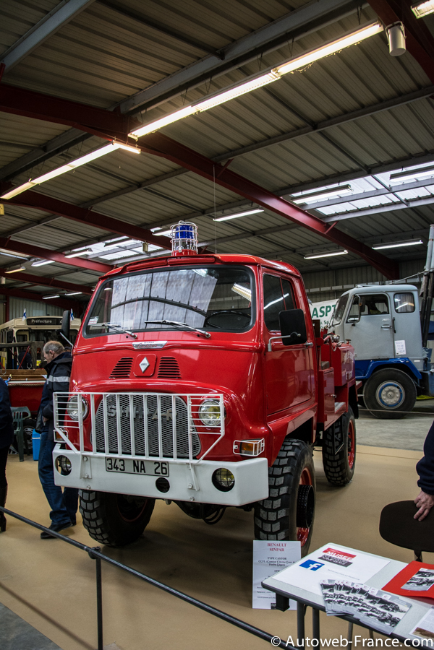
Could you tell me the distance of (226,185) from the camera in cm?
1110

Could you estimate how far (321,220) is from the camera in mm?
14742

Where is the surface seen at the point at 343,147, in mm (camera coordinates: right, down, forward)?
(2770, -3875, 10234)

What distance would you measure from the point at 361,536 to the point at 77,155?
9.72 metres

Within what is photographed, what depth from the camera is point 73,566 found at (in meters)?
3.68

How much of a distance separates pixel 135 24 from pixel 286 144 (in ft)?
14.9

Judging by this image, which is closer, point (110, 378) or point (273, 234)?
point (110, 378)

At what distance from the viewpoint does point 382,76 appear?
25.2 ft

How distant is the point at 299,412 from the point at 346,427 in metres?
1.98

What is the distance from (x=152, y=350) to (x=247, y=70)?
621 centimetres

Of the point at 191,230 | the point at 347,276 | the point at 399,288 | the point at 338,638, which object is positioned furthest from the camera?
the point at 347,276

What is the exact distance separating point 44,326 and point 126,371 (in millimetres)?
10353

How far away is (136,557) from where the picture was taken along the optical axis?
3729 millimetres

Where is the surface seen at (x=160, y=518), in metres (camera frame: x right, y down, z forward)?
(-0.56, 1.92, 4.66)

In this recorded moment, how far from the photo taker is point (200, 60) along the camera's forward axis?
724cm

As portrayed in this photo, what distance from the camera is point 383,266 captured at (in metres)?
18.5

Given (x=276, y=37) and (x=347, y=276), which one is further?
(x=347, y=276)

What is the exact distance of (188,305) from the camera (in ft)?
11.3

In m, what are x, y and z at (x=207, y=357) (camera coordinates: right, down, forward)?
(-0.06, 0.21, 3.08)

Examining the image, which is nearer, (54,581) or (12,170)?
(54,581)

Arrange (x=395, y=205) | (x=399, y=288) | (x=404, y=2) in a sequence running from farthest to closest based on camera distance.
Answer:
(x=395, y=205)
(x=399, y=288)
(x=404, y=2)

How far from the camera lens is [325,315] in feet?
47.2

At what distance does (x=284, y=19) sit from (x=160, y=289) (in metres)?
4.98
